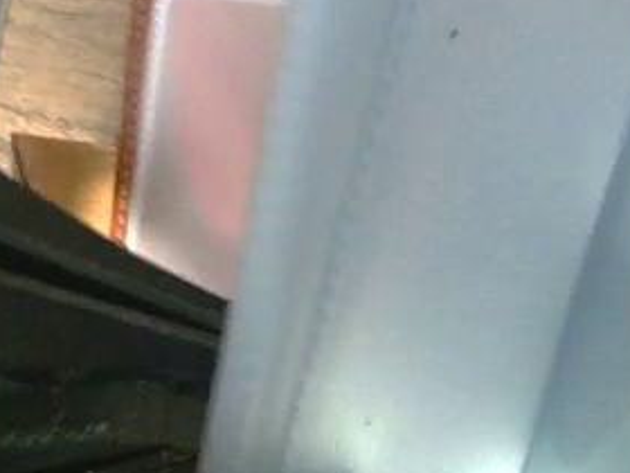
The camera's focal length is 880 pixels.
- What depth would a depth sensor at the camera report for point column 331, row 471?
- Maybe 3.6 inches.
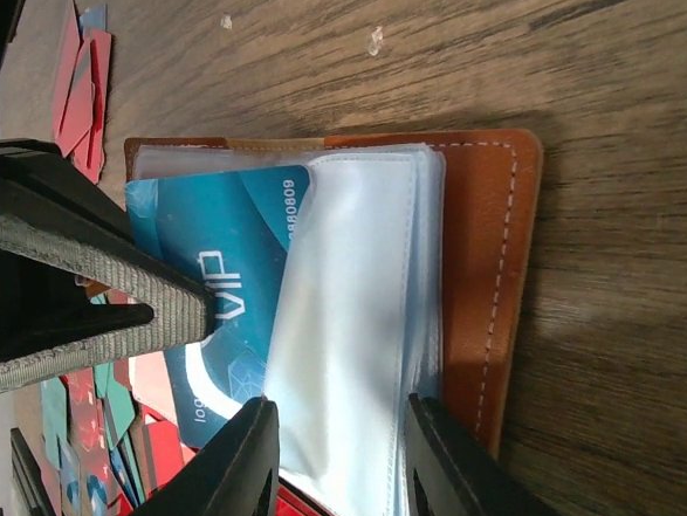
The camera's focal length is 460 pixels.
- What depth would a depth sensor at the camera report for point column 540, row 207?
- Maybe 3.3 inches.
